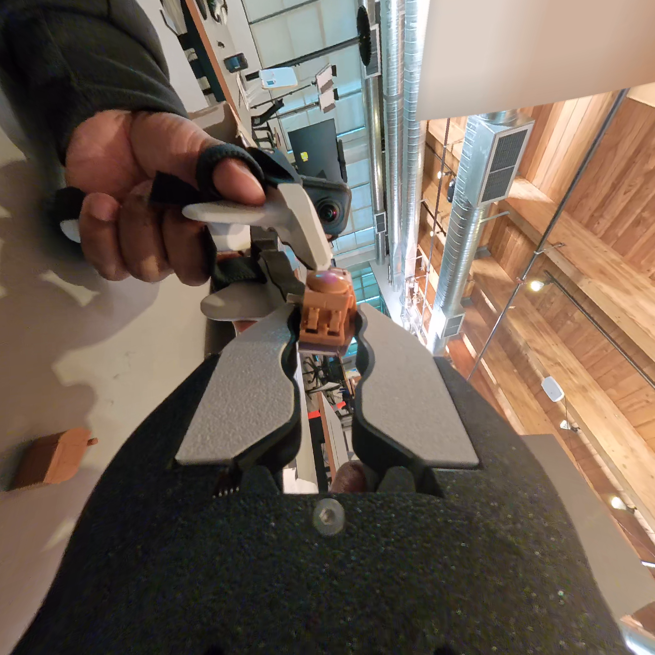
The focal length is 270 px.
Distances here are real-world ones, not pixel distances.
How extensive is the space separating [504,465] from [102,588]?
0.078m

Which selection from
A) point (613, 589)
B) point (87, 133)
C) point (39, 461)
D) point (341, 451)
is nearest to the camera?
point (39, 461)

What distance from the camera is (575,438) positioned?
3488 mm

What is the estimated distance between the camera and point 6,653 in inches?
3.95

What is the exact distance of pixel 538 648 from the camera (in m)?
0.037

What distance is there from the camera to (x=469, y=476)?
60 millimetres

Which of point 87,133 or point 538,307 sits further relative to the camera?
point 538,307

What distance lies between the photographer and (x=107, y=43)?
0.163m

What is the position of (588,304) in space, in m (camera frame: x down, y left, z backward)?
(-0.231, -2.663, -2.799)

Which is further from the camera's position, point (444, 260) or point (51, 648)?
point (444, 260)

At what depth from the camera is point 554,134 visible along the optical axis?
2.687 metres

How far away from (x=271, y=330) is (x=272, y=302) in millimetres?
67

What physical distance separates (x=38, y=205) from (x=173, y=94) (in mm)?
117

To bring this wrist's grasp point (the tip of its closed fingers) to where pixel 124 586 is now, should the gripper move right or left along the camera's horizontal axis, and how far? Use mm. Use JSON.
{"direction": "left", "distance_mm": 30}

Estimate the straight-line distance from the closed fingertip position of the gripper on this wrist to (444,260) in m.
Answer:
4.257

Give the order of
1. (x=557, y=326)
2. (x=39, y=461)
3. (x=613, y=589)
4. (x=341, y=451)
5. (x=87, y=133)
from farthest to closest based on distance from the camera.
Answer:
(x=557, y=326) > (x=341, y=451) > (x=613, y=589) > (x=87, y=133) > (x=39, y=461)

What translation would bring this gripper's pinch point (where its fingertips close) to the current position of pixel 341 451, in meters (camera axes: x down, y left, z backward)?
(0.933, -0.108, -1.903)

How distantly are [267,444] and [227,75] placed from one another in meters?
2.033

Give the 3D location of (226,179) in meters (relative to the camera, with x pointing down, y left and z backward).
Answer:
(-0.071, 0.049, -0.132)

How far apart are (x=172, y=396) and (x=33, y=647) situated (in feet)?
0.152

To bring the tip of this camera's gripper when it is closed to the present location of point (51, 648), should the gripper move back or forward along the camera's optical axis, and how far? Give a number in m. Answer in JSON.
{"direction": "back", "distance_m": 0.106}

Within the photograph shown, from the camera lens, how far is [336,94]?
15.079 feet

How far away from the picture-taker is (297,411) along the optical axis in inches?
2.92

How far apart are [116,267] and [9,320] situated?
51 mm

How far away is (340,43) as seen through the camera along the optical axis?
265.4 centimetres

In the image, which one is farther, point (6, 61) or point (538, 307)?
point (538, 307)

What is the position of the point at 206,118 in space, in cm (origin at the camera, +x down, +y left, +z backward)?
(-29.1, 16.9, -38.3)
